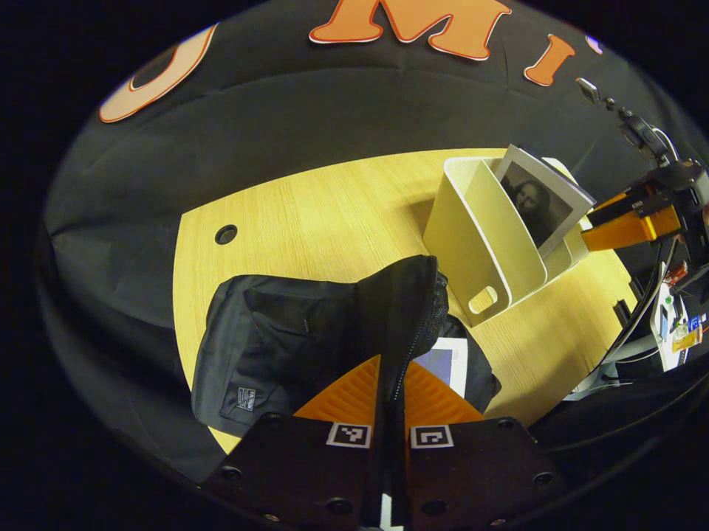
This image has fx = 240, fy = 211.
The range from the camera to the spot at (299,340) is 32.0 cm.
The range from the camera to the schoolbag at (300,340) is 32.0 cm.
The range from the camera to the spot at (360,121) is 44.2 cm.
The range from the camera to the spot at (292,186) is 52.9 cm.
The range from the camera to the spot at (261,134) is 40.5 cm.
The range from the camera to the spot at (300,344) is 31.7 cm.
In this photo, of the spot at (289,235) and the spot at (345,396), the one closer to the camera is the spot at (345,396).
The vector from the spot at (345,396) to the schoolbag at (300,340) has a length of 24.7 cm.
